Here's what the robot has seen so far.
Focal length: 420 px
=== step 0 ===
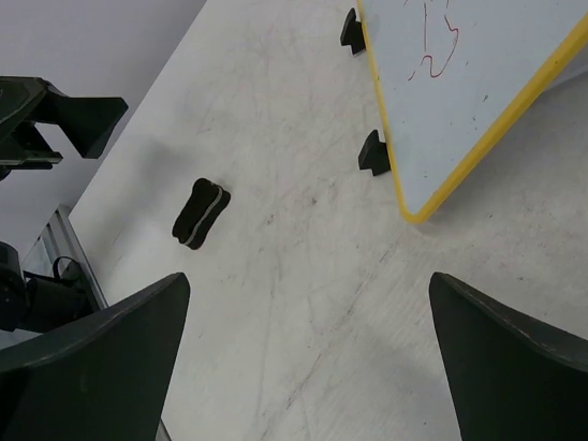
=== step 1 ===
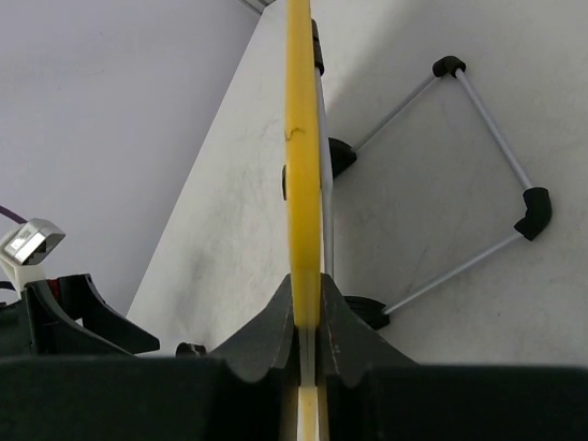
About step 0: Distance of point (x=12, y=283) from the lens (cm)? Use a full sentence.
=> Judging by eye, point (x=12, y=283) is 46.0 centimetres from the camera.
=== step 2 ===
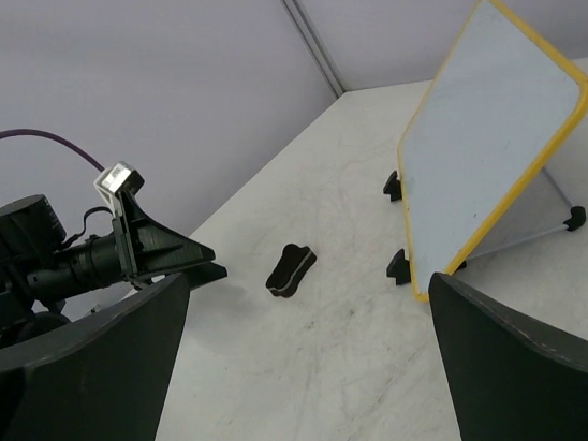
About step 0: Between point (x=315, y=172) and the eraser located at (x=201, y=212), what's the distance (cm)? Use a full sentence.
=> Taking depth into account, point (x=315, y=172) and the eraser located at (x=201, y=212) are 13.3 centimetres apart.
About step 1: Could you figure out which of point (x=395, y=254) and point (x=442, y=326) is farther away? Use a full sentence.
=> Looking at point (x=395, y=254) and point (x=442, y=326), the one further back is point (x=395, y=254).
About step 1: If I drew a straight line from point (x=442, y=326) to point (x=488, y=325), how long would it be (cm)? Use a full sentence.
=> The direct distance between point (x=442, y=326) and point (x=488, y=325) works out to 2.7 centimetres.
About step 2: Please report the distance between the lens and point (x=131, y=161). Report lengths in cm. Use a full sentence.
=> The depth of point (x=131, y=161) is 81.1 centimetres.
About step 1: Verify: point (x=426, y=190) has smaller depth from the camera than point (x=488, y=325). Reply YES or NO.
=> NO
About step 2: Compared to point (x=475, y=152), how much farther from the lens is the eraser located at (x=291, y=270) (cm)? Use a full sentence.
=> Compared with point (x=475, y=152), the eraser located at (x=291, y=270) is farther from the lens by 16.1 centimetres.
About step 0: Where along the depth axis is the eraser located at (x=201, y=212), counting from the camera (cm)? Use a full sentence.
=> The estimated depth of the eraser located at (x=201, y=212) from the camera is 43.4 centimetres.
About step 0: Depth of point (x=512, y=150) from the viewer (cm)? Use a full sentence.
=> Point (x=512, y=150) lies at roughly 26.5 centimetres from the camera.
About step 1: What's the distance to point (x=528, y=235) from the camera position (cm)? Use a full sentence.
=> The estimated depth of point (x=528, y=235) from the camera is 19.6 centimetres.
